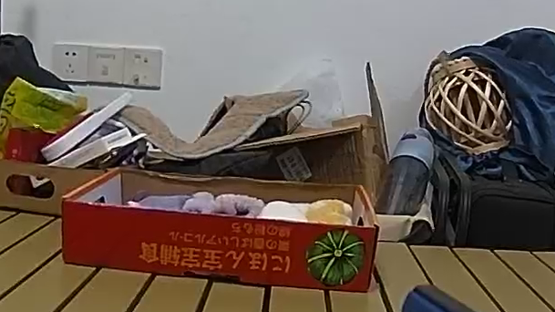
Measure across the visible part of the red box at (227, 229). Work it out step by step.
True size ≈ 32.9 cm
Edge pixels: (61, 217), (375, 240)
Size in pixels = sqrt((375 - 61)^2 + (240 - 217)^2) = 315 px
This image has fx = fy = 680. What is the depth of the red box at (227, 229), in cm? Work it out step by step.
Distance = focal length * true size / size in pixels = 680 * 32.9 / 315 = 71.0 cm
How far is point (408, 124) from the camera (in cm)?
141.6
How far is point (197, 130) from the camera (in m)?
1.512
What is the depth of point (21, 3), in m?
1.571
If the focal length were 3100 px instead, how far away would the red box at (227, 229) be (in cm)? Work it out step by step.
Distance = focal length * true size / size in pixels = 3100 * 32.9 / 315 = 323.8 cm
